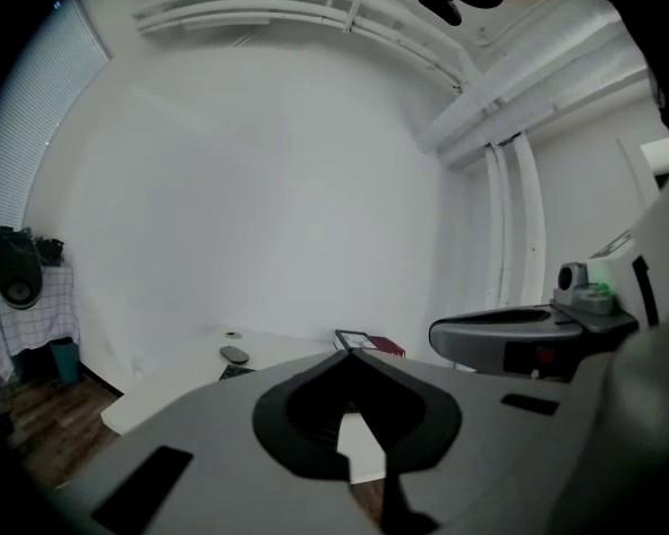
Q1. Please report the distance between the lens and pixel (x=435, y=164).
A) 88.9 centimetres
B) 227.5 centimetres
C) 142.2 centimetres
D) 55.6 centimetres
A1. A

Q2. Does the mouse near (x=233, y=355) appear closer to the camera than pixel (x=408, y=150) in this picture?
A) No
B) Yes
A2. B

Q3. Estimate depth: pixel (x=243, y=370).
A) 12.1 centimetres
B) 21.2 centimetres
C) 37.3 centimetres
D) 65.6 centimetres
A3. C

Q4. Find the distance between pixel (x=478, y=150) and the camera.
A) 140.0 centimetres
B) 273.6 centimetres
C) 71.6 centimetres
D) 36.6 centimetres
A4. C

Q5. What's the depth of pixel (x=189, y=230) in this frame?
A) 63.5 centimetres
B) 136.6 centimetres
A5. A

